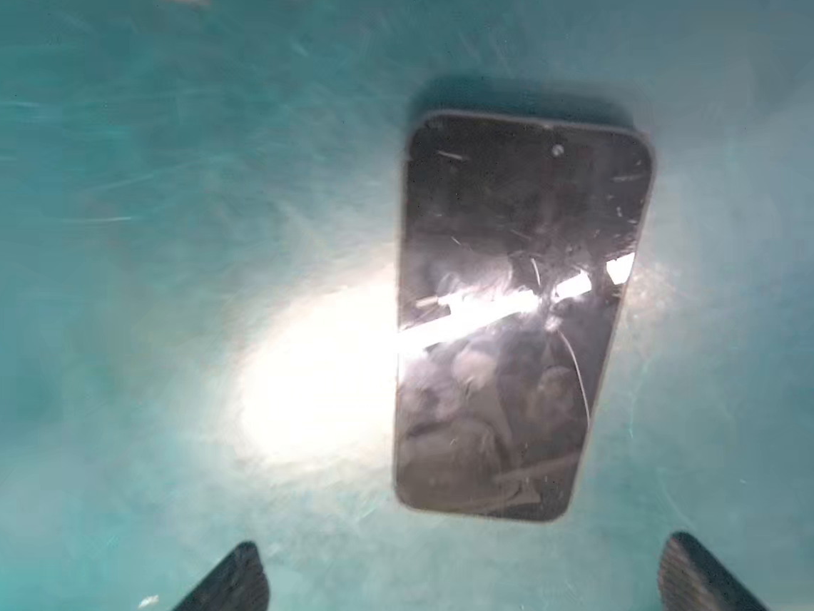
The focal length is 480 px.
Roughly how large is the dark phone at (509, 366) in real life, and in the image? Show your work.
True span ≈ 14.2 cm
Edges: (494, 516), (534, 120)
Apparent span = √((534 - 494)² + (516 - 120)²) = 398 px
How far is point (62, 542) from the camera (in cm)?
21.6
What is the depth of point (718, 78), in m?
0.133
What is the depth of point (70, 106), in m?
0.140
